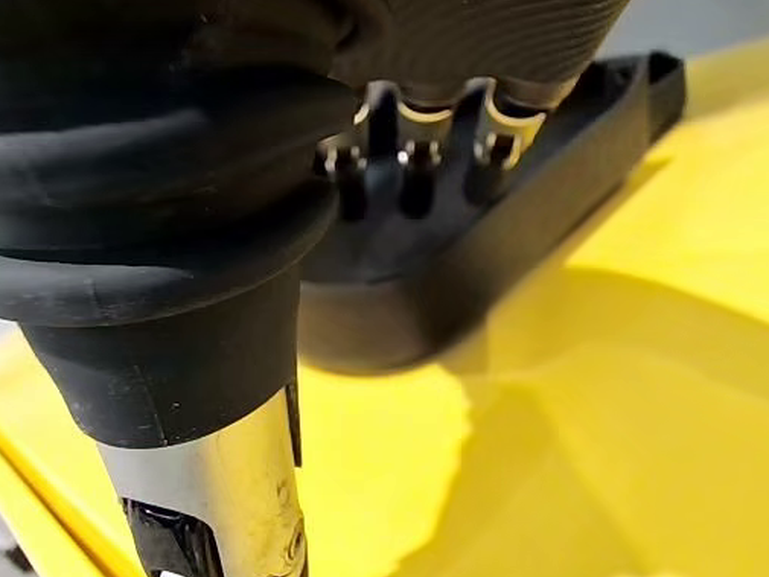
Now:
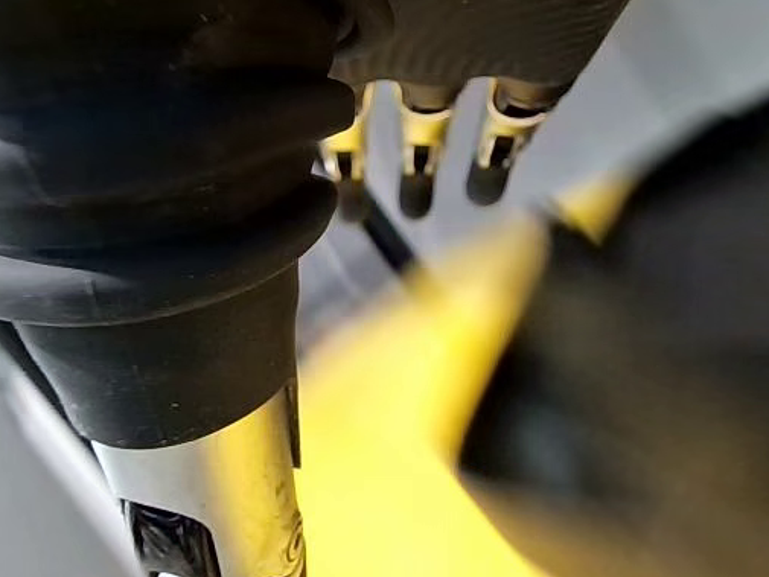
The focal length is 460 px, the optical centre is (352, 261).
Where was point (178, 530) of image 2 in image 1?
on the gripper
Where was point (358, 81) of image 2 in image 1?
on the gripper
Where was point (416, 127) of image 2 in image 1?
on the gripper
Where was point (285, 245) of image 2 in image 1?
on the gripper
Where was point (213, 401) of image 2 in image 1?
on the gripper
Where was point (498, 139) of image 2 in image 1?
on the gripper
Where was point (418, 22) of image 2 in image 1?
on the gripper
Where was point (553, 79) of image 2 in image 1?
on the gripper
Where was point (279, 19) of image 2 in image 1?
on the gripper
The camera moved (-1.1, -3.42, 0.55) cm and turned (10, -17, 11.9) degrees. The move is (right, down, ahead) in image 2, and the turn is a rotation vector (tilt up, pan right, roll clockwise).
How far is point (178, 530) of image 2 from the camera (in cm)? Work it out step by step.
Match in image 1: it moves with the camera, so can't triangulate
Estimated depth ≈ 7.5 cm
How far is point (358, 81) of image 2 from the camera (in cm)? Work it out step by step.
Match in image 1: it moves with the camera, so can't triangulate
Estimated depth ≈ 9.5 cm
